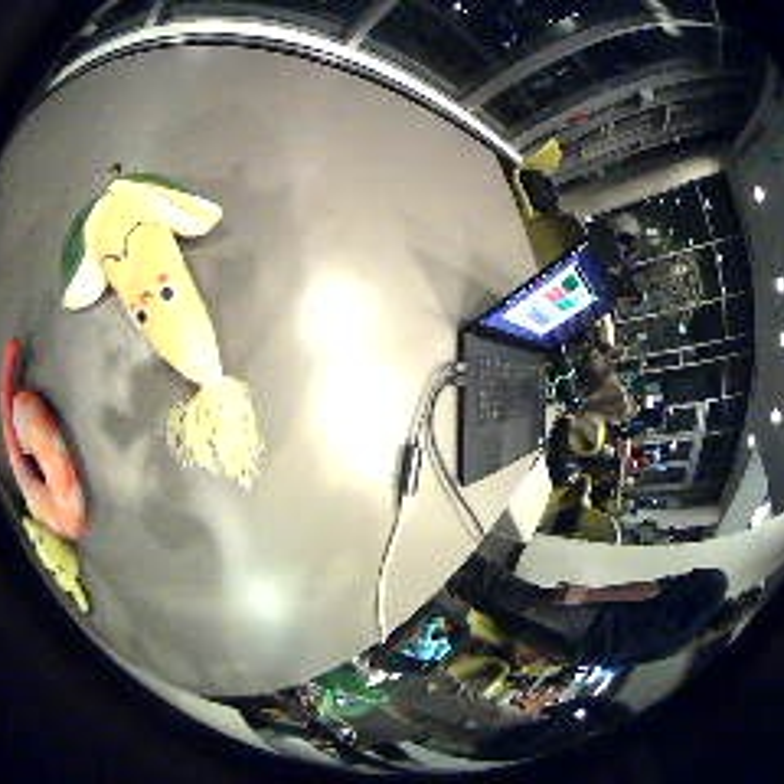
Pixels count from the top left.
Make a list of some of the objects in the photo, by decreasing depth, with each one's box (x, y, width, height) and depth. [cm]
yellow chair: [536, 480, 49, 52], 188.5 cm
yellow chair: [513, 137, 72, 131], 92.9 cm
black laptop: [457, 242, 157, 241], 42.5 cm
white cable: [425, 412, 62, 130], 32.3 cm
white cable: [376, 363, 81, 281], 30.7 cm

